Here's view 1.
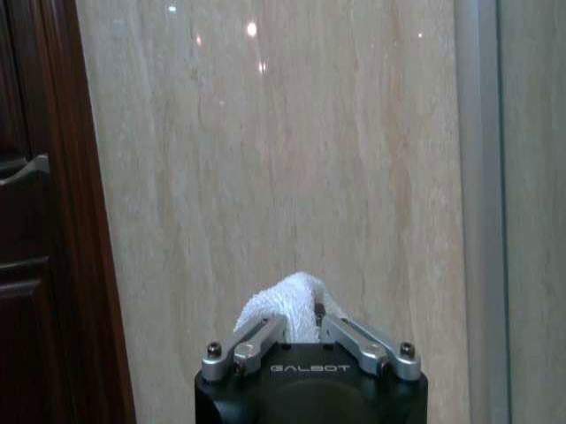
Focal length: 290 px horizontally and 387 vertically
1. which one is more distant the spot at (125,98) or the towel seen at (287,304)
The spot at (125,98).
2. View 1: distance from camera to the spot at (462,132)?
37.0 centimetres.
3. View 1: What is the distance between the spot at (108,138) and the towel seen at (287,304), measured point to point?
35.9 centimetres.
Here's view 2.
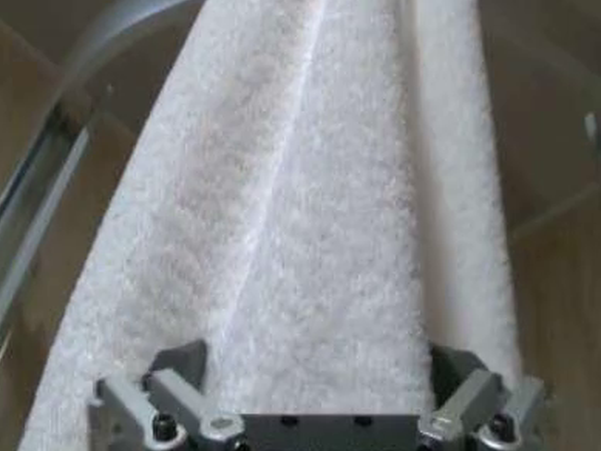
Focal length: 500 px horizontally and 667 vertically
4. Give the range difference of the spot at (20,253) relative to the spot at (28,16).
-46.3 centimetres.
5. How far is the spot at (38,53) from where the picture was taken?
100.3 centimetres.
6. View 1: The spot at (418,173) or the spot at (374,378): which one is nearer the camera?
The spot at (374,378).
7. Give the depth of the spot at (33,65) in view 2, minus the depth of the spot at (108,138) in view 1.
59.8 centimetres.
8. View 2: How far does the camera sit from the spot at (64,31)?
95.8 centimetres.
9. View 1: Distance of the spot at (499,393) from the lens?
35.8 centimetres.
